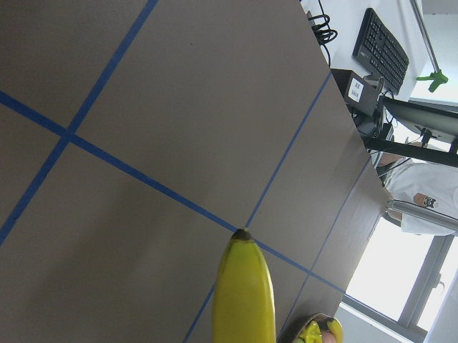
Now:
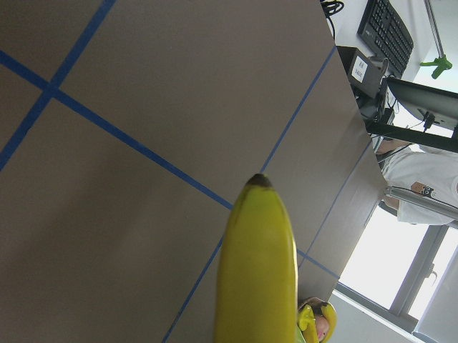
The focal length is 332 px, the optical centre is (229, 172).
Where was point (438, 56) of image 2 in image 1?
[434, 71]
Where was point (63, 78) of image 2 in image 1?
[79, 124]
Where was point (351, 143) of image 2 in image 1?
[350, 162]
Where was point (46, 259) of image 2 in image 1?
[63, 289]
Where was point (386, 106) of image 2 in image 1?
[385, 121]
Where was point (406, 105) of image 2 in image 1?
[403, 122]
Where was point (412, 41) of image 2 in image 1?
[407, 57]
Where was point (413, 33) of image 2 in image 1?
[407, 49]
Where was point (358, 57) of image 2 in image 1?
[353, 79]
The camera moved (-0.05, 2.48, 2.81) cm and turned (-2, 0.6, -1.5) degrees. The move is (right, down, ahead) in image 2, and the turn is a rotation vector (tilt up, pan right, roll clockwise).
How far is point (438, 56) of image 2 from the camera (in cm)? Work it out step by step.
Match in image 1: (434, 71)
Lens distortion: small
Without the rotation = (434, 71) rotated by (2, -0.6, 1.5) degrees = (434, 64)
Parallax in y = 64 − 56 = 8 px, too small to triangulate
Estimated depth ≈ 139.7 cm
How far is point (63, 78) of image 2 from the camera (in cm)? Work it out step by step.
Match in image 1: (79, 124)
Lens distortion: small
Without the rotation = (79, 124) rotated by (2, -0.6, 1.5) degrees = (75, 108)
Parallax in y = 108 − 78 = 30 px
Pixels from centre = 108 − 172 = -64 px
Depth = (focal length × move down − pixels from centre × move ahead) ÷ parallax = (332 × 2.48 − (-64) × 2.81) ÷ 30 = (823.36 − (-179.84)) ÷ 30 = 1003.2 ÷ 30 = 33.4 cm
